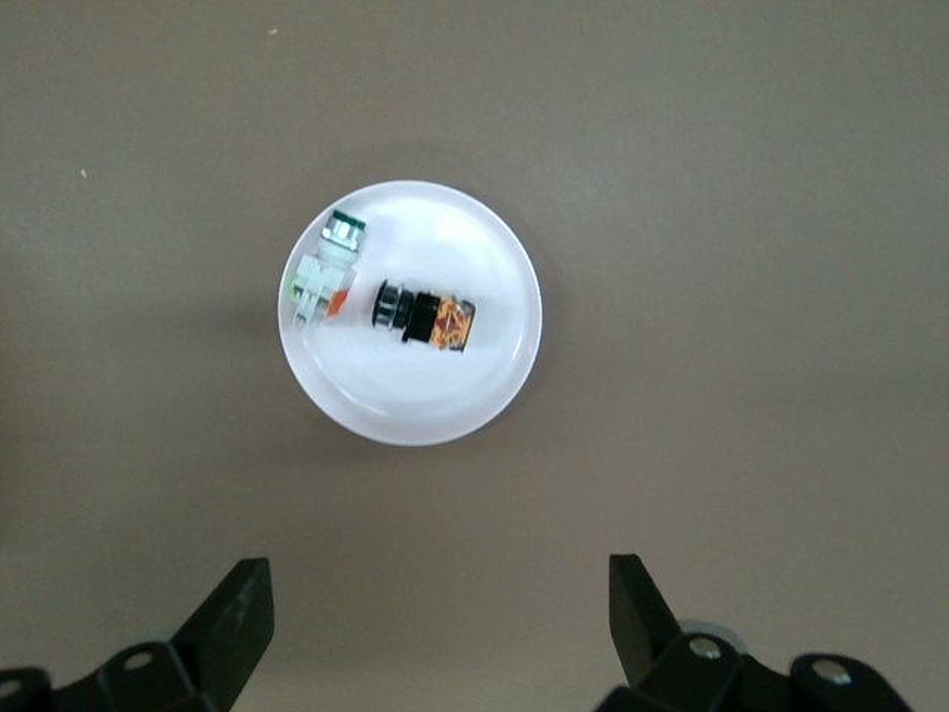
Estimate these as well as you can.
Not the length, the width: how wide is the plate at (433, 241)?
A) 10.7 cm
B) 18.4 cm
B
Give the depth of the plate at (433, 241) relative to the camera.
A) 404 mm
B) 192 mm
A
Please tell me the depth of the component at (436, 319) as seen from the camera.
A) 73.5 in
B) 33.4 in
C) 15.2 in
C
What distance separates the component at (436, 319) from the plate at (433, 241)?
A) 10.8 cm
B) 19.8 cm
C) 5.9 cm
C
